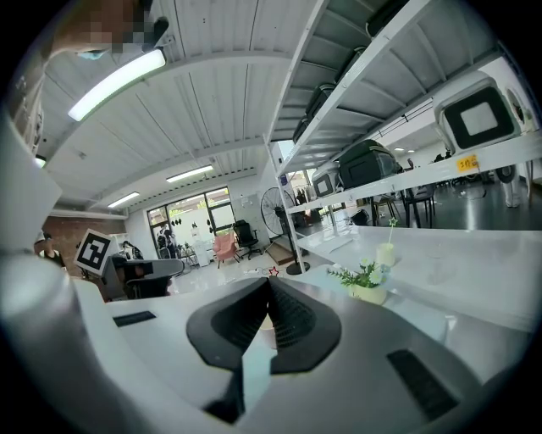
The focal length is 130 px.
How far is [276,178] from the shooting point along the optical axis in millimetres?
1445

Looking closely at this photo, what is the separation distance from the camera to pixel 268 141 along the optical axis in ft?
4.449

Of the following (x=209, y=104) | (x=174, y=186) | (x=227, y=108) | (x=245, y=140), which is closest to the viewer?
(x=209, y=104)

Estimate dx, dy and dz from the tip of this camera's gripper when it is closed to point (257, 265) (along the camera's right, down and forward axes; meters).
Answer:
(-0.281, 1.137, 2.705)

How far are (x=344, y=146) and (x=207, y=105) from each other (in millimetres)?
2081

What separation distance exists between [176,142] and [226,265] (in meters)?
3.261

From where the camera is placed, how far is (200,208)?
4.217 metres

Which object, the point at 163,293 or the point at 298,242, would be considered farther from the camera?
the point at 298,242

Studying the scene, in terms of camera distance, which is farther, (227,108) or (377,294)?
(227,108)

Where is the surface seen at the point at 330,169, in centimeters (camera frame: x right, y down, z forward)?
(42.6, -31.3, 82.0)

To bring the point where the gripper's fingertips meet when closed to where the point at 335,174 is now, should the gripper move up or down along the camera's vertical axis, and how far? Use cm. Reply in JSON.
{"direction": "up", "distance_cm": 33.3}

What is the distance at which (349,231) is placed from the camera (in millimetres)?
1133

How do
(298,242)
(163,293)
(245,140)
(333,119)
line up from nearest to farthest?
(163,293) → (333,119) → (298,242) → (245,140)

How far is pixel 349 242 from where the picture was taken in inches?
34.85

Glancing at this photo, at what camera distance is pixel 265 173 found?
491.3cm

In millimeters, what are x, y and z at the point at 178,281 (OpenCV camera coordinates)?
(-2559, 1878, 2834)

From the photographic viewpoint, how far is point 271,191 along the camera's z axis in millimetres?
2170

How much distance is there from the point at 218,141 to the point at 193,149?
597 millimetres

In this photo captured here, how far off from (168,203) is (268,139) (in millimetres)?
4580

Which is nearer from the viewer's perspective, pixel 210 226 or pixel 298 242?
pixel 298 242

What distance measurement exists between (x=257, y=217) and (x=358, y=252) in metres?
3.742

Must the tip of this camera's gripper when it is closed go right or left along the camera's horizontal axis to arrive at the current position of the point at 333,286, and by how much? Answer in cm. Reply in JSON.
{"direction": "right", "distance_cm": 28.5}

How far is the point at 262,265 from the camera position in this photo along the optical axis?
8.947 feet

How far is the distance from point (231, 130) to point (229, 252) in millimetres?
3024

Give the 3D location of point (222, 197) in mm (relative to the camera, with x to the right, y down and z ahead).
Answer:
(-1756, -633, 4457)

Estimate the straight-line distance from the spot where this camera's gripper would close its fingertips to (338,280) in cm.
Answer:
57.6

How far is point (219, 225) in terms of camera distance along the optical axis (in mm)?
4307
